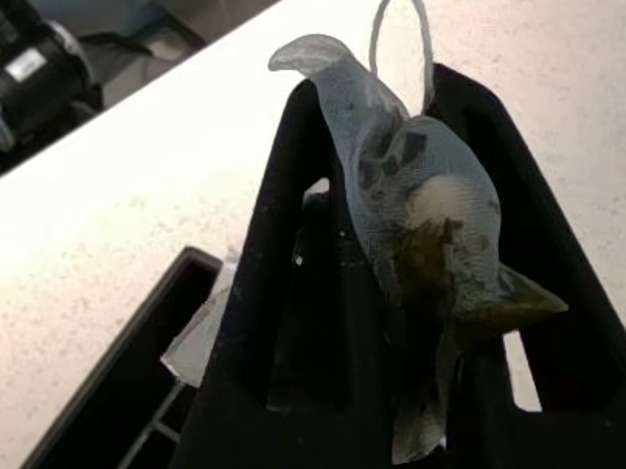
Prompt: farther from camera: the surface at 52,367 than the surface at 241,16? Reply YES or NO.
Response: NO

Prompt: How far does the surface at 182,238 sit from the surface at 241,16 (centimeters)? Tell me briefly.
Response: The distance is about 109.1 cm.

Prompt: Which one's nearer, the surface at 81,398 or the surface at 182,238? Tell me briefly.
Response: Should be the surface at 81,398.

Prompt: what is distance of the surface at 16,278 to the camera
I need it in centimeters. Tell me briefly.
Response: The surface at 16,278 sits about 64.7 cm away.

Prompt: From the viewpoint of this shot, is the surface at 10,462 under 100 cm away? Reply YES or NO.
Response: YES

